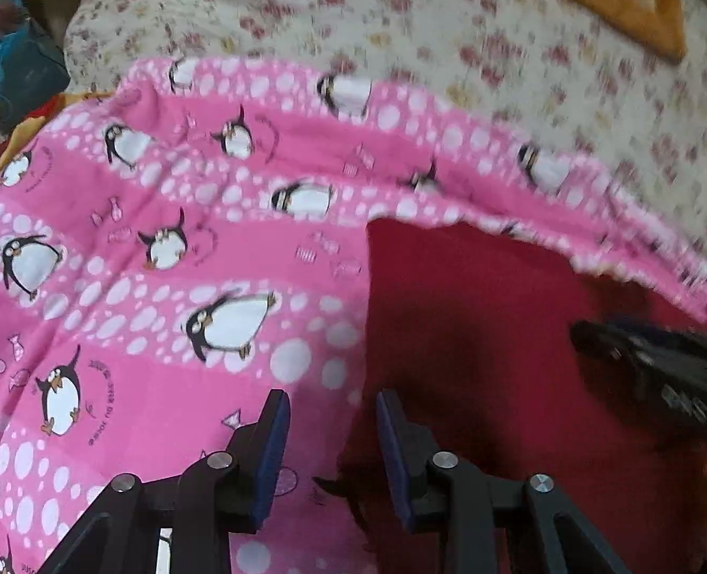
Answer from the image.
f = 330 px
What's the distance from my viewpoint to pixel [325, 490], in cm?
11.4 centimeters.
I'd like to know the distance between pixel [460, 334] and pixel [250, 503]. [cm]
12.7 centimeters.
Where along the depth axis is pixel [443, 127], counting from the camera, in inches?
10.0 inches.
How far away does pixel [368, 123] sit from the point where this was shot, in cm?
26.9 centimeters.
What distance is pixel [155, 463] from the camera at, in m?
0.110 meters.
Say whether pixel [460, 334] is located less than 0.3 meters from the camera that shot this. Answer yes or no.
Yes.
